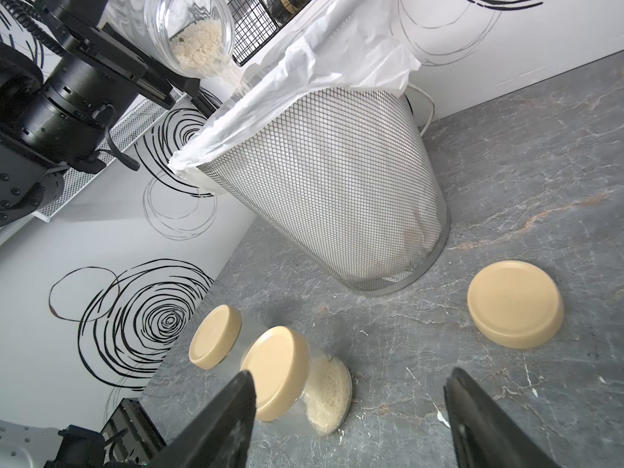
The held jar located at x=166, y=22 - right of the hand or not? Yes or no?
no
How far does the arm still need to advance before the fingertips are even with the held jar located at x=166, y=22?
roughly 226 millimetres
